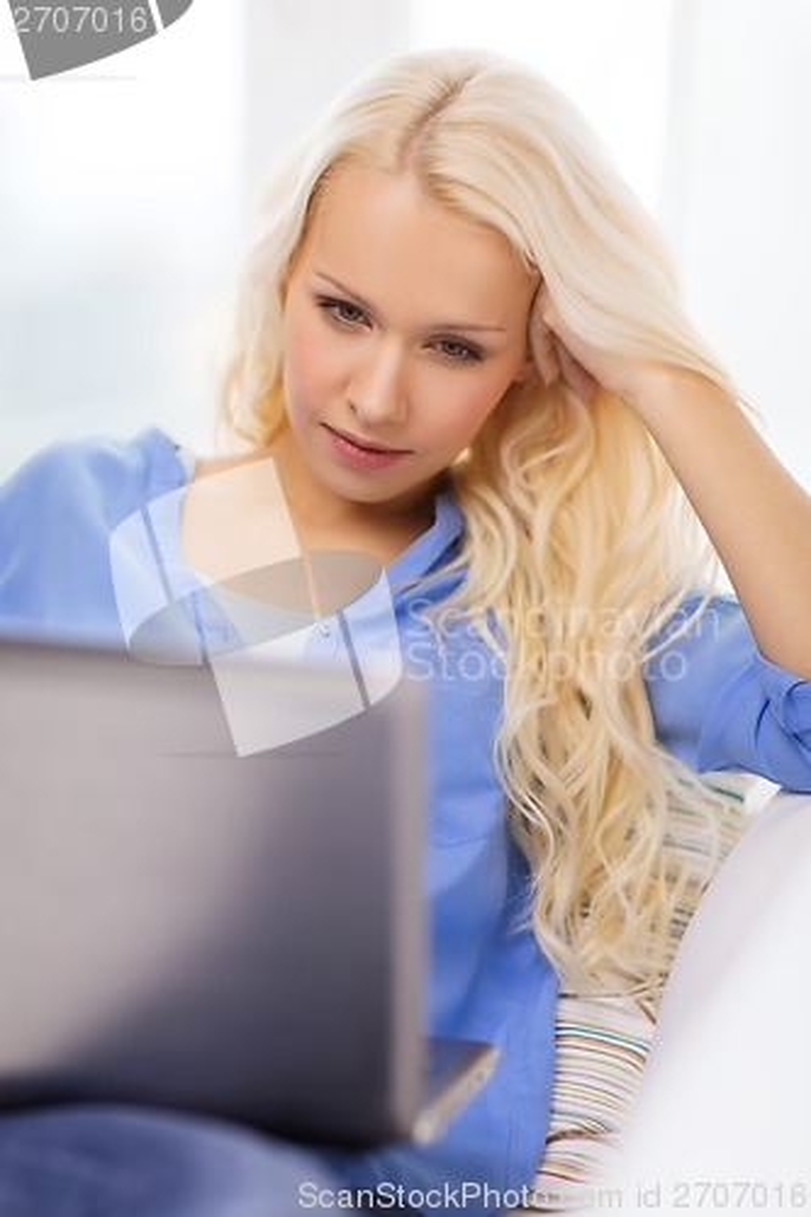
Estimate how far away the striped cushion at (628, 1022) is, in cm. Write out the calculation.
Edges: (707, 776), (527, 1216)
True size ≈ 24.6 cm
Size in pixels = √((707 − 527)² + (1216 − 776)²) = 475 px
Focal length ≈ 2720 px
Depth = focal length × true size / size in pixels = 2720 × 24.6 / 475 = 140.9 cm
